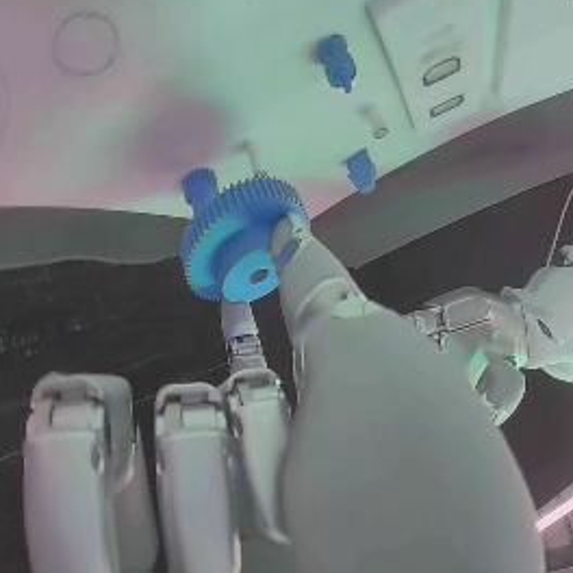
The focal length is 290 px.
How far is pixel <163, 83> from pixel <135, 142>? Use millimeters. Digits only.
34
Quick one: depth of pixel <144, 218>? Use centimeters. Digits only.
20.0
